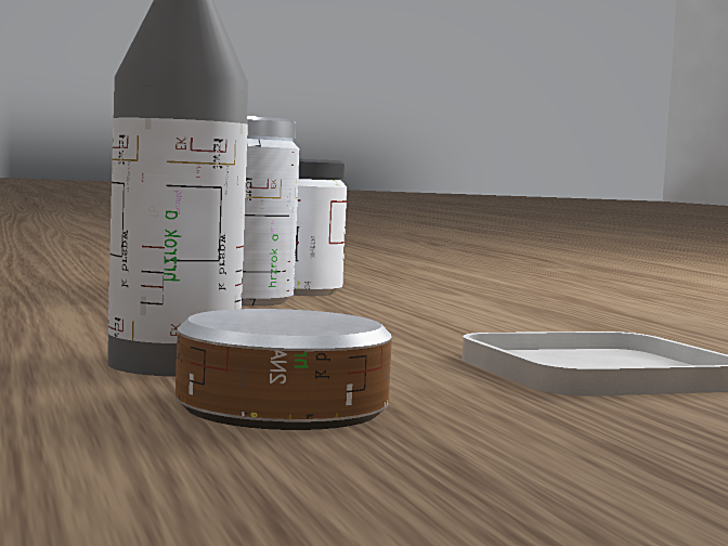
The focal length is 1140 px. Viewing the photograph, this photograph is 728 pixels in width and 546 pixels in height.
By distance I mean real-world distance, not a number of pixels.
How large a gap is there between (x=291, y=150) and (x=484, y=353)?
27.2 centimetres

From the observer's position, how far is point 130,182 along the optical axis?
50.8 cm

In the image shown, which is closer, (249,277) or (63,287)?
(249,277)

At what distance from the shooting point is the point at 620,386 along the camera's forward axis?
1.694ft

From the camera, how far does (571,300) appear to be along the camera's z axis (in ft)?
2.982

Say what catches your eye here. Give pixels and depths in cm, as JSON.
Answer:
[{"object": "tray", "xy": [603, 355], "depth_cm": 61.1}, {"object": "can", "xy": [283, 368], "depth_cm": 41.1}]

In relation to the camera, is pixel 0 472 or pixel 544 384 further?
pixel 544 384

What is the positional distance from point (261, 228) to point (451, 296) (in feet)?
0.643

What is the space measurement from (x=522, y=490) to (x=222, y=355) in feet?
0.408

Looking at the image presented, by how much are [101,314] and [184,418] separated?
0.961 ft

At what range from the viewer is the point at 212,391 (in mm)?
419

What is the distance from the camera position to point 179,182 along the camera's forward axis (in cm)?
50.3

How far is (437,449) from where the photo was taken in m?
0.400

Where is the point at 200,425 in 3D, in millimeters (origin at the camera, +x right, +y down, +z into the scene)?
(-60, 56, 419)

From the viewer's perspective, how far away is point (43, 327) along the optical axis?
63.9cm

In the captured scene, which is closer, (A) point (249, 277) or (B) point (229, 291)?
(B) point (229, 291)

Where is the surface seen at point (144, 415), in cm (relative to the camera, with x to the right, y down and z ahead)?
(-8.3, 5.4, 43.0)

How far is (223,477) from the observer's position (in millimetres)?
351
